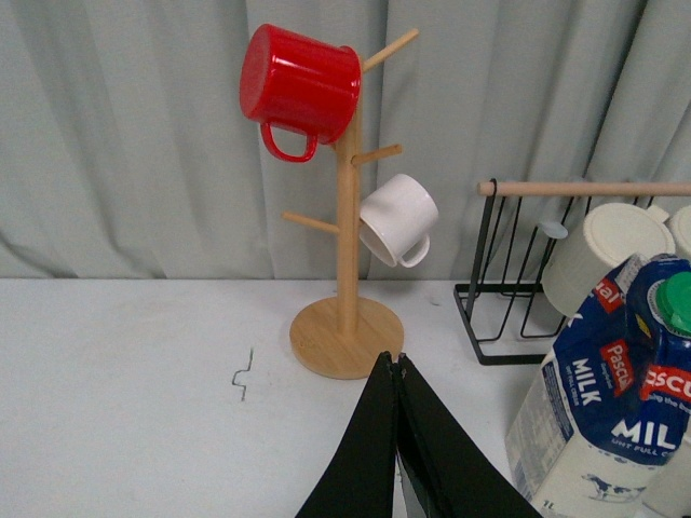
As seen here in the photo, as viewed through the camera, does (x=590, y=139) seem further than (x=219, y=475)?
Yes

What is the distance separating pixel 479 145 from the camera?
458mm

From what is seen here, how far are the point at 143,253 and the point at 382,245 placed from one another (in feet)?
1.032

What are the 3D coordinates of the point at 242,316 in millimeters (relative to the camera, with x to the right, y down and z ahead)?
(-123, 61, 516)

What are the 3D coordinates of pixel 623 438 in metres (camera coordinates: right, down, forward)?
(0.150, 0.094, 0.231)

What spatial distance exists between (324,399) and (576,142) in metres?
0.380

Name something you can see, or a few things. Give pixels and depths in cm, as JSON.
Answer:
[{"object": "milk", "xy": [610, 405], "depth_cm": 24.6}]

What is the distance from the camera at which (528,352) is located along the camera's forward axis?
0.468 m

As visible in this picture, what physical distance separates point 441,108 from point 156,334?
391 millimetres

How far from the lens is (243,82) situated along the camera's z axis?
1.047 ft

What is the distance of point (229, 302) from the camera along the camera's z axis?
0.537 meters

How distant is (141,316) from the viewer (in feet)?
1.679

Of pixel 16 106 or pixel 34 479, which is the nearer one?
pixel 34 479

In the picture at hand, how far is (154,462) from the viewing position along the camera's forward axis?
14.09 inches

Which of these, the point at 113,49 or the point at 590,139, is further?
the point at 590,139

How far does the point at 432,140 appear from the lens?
0.441 metres

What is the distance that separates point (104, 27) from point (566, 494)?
51.4 cm

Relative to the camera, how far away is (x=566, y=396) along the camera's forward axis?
0.278 metres
